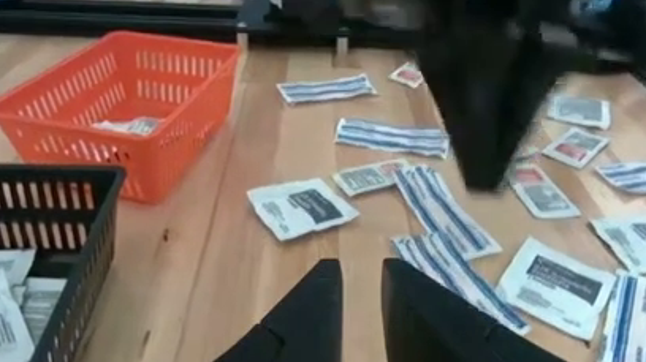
Find the depth of pixel (231, 256). Measure in metres. Just the number.
0.290

What is the true 3D distance from pixel (231, 256) to pixel (250, 139)? Measure in metres. Just the number.
0.133

Let me know the depth of pixel (162, 348). Measure in metres. Just the number.
0.237

Find the depth of pixel (250, 139). Measure in metres. Just the number.
0.399

Tell me the distance between the camera and pixel (135, 247). Measure in metres. Just the number.
0.293

Between pixel (160, 258) and pixel (383, 135), which is at greater depth?
pixel (383, 135)

Please verify whether the lens is less than 0.1 m from pixel (243, 236).
No.

Please determine how far apart pixel (243, 236) and pixel (162, 348) are. Measure in metres. Just the number.
0.087

